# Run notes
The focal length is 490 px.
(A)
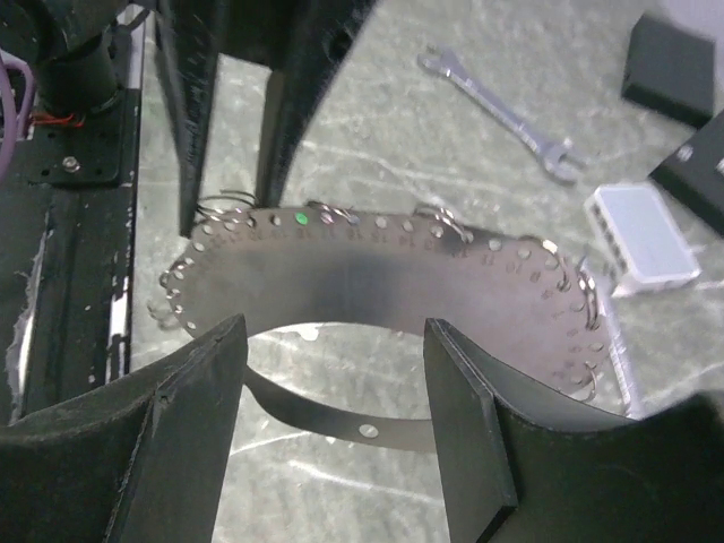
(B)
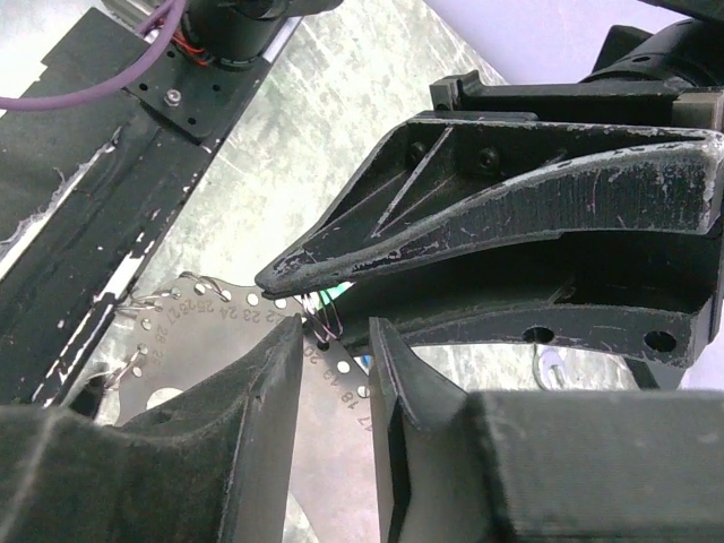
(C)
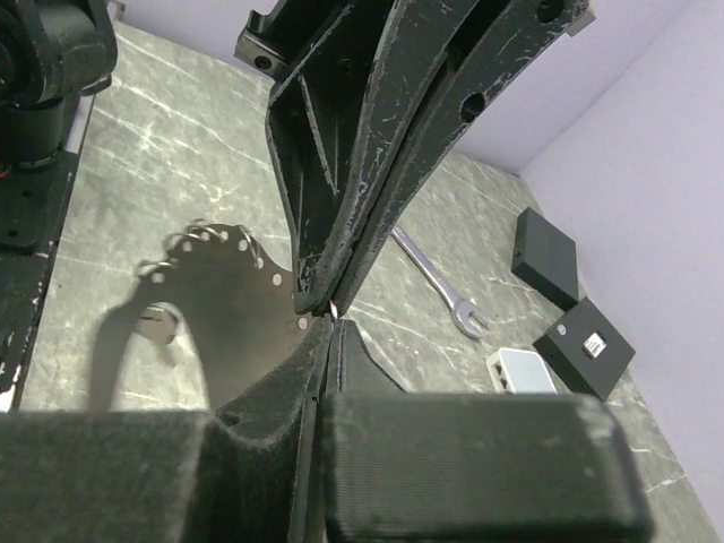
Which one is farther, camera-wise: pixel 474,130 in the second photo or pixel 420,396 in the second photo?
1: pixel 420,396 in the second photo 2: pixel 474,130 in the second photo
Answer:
2
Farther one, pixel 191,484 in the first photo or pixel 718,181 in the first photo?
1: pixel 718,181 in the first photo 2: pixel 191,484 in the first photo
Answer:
1
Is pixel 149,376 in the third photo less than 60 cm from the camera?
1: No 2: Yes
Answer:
2
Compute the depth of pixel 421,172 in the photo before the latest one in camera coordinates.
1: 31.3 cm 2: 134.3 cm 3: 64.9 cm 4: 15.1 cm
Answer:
4
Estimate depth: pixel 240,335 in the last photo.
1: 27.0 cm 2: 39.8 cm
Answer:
2
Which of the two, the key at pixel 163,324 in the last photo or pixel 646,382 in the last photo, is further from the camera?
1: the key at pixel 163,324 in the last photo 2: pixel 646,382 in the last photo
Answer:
2
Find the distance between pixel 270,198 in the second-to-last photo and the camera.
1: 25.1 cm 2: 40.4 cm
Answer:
2
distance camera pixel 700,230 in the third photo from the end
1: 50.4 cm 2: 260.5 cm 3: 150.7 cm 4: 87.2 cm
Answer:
1
